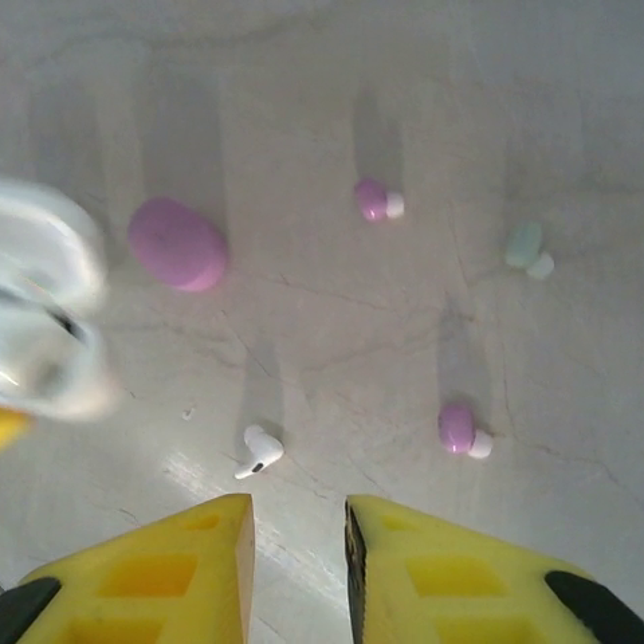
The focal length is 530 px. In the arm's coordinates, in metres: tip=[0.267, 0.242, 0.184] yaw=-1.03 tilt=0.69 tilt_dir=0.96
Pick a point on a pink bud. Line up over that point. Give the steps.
Pink bud: pixel (458, 430)
Going straight down, the gripper lands at: (411, 450)
Offset right in the picture ≈ 0.023 m
Offset up in the picture ≈ 0.011 m
Picture right, in the arm's axes = (cos(yaw), sin(yaw)) = (cos(-1.03), sin(-1.03)) = (0.515, -0.857)
Picture up, in the arm's axes = (-sin(yaw), cos(yaw)) = (0.857, 0.515)
Move = offset right * picture right + offset up * picture up = 0.023 * (0.515, -0.857) + 0.011 * (0.857, 0.515) = (0.021, -0.014) m
Goal = tip + move = (0.267, 0.242) + (0.021, -0.014) = (0.288, 0.228) m
Length of the move = sqrt(0.021^2 + (-0.014)^2) = 0.025 m
Lined up before moving (within 0.02 m)? 0.025 >= 0.02, so no
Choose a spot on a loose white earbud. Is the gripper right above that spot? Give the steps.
Loose white earbud: pixel (259, 451)
Going straight down, the gripper lands at: (411, 450)
Offset right in the picture ≈ -0.079 m
Offset up in the picture ≈ -0.002 m
Picture right, in the arm's axes = (cos(yaw), sin(yaw)) = (cos(-1.03), sin(-1.03)) = (0.515, -0.857)
Picture up, in the arm's axes = (-sin(yaw), cos(yaw)) = (0.857, 0.515)
Move = offset right * picture right + offset up * picture up = -0.079 * (0.515, -0.857) + (-0.002) * (0.857, 0.515) = (-0.042, 0.067) m
Goal = tip + move = (0.267, 0.242) + (-0.042, 0.067) = (0.225, 0.309) m
Length of the move = sqrt((-0.042)^2 + 0.067^2) = 0.079 m
Lined up (within 0.02 m)? 0.079 >= 0.02, so no
